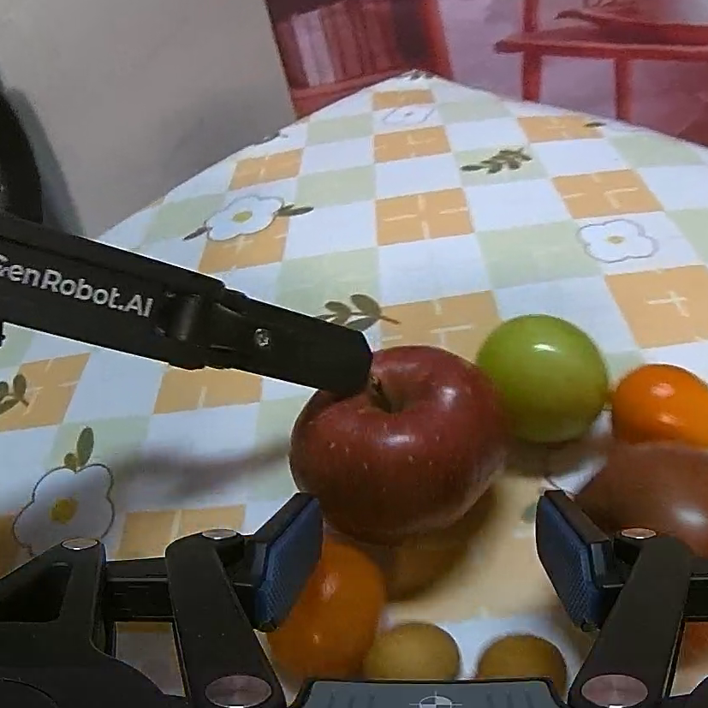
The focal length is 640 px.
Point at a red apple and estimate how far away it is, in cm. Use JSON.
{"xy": [393, 461], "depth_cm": 15.1}
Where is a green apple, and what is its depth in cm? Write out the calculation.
Position in the image: (550, 371)
Edge pixels: (517, 317), (579, 436)
Apparent span = √((579 - 517)² + (436 - 317)²) = 134 px
Real span ≈ 4.7 cm
Depth = focal length × real span / apparent span = 640 × 4.7 / 134 = 22.4 cm
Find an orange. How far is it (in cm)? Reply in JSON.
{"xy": [659, 399], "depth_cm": 20.3}
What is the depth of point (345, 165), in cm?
43.9
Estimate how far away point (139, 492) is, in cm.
24.4
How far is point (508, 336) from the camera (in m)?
0.22
